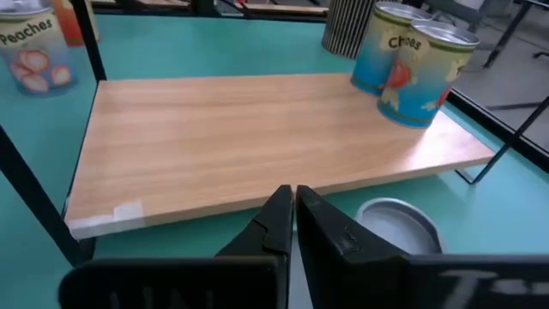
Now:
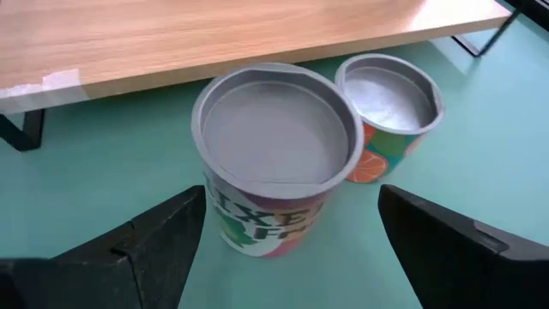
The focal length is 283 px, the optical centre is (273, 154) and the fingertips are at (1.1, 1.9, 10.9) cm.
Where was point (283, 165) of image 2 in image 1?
out of view
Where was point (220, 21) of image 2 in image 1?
[256, 158]
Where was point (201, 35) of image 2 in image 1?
[240, 171]
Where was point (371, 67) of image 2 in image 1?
[383, 208]
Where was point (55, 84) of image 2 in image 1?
[123, 215]
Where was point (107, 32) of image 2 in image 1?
[163, 166]
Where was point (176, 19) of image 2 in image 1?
[220, 155]
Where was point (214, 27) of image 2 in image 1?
[250, 164]
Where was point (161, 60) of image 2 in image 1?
[209, 195]
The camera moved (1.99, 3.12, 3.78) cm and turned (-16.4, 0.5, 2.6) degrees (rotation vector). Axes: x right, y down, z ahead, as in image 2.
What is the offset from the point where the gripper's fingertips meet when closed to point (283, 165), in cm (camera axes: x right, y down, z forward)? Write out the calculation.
Same point in image 1: out of view, so can't triangulate
Estimated depth ≈ 11.0 cm
Right of the camera = (x − centre x) × depth / focal length = (283 − 273) × 11.0 / 283 = 0.4 cm
Down from the camera = (y − centre y) × depth / focal length = (165 − 154) × 11.0 / 283 = 0.4 cm
From the fingertips = (right, down, depth) − fingertips = (0.4, 0.4, 11.0) − (1.1, 1.9, 10.9) = (-0.7, -1.5, 0.1) cm
Between the fingers? maybe
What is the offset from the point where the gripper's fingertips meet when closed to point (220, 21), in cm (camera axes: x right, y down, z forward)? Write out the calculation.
Same point in image 1: (256, 158)
Lens distortion: small
With the camera's turn undone = (256, 158) rotated by (16.4, -0.5, -2.6) degrees = (251, 76)
Parallax in y = 76 − 21 = 55 px
Pixels from centre = 76 − 154 = -78 px
Depth = (focal length × move down − pixels from centre × move ahead) / parallax = (283 × 3.12 − (-78) × 3.78) / 55 = (882.96 − (-294.84)) / 55 = 1177.8 / 55 = 21.4 cm
Right of the camera = (x − centre x) × depth / focal length = (220 − 273) × 21.4 / 283 = -4.0 cm
Down from the camera = (y − centre y) × depth / focal length = (21 − 154) × 21.4 / 283 = -10.1 cm
From the fingertips = (right, down, depth) − fingertips = (-4.0, -10.1, 21.4) − (1.1, 1.9, 10.9) = (-5.1, -12.0, 10.5) cm
Between the fingers? no
